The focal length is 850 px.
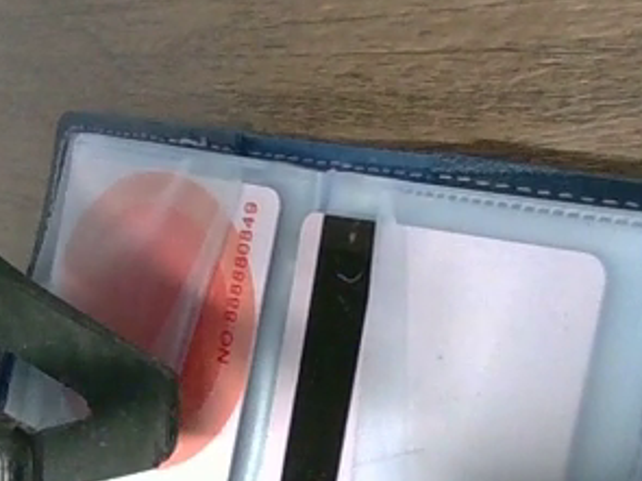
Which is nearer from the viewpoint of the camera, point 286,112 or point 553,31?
point 553,31

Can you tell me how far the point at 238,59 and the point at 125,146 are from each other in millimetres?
27

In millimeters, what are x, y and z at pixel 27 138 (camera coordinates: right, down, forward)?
(-70, -24, 208)

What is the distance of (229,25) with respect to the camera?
16.6cm

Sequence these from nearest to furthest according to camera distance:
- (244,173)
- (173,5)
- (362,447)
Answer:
(362,447)
(244,173)
(173,5)

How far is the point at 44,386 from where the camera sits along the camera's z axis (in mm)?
167

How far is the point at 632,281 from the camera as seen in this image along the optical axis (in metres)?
0.10

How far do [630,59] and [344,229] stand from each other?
0.04m

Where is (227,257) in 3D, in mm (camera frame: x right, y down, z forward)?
(-15, 3, 141)

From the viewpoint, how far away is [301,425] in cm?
12.8

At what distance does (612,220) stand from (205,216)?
0.230ft

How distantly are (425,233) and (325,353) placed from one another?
0.02m

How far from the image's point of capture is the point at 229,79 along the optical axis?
0.16 m

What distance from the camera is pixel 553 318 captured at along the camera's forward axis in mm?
102

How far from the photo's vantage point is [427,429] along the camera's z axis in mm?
113

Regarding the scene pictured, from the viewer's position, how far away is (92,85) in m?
0.19

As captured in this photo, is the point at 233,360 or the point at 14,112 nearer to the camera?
the point at 233,360

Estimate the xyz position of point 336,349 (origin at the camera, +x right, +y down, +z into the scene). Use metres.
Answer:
(0.002, 0.016, 0.125)

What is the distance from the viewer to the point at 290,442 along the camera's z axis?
0.13 meters

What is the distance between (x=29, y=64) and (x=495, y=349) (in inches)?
5.86

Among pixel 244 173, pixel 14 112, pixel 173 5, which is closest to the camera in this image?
pixel 244 173

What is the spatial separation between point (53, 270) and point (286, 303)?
2.56 inches
